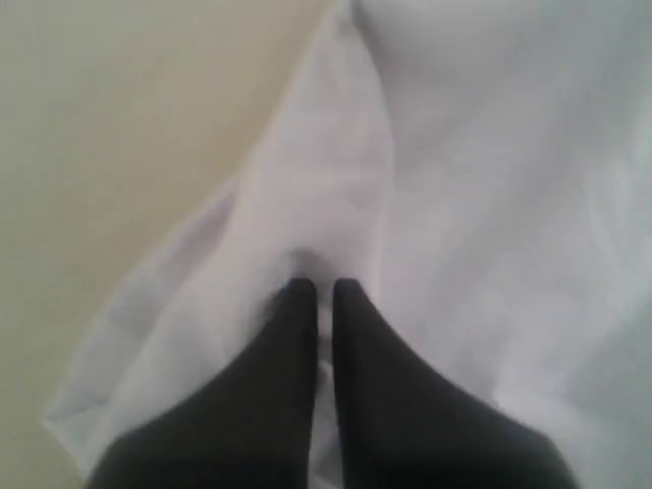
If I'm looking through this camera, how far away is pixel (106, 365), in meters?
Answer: Around 0.14 m.
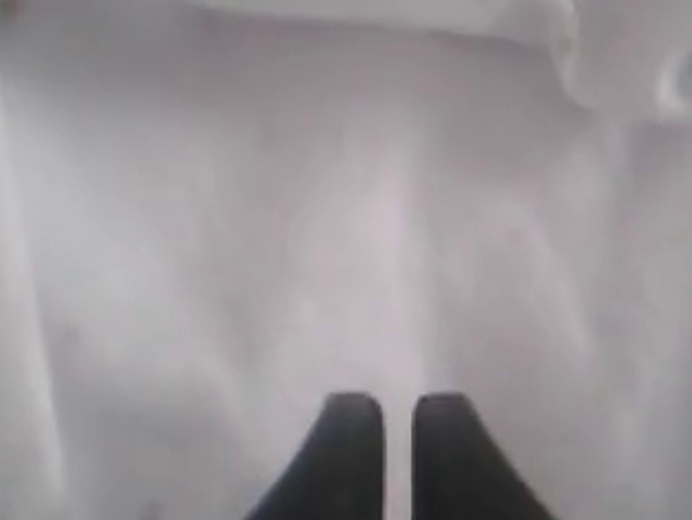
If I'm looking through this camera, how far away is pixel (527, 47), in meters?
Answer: Around 0.14 m.
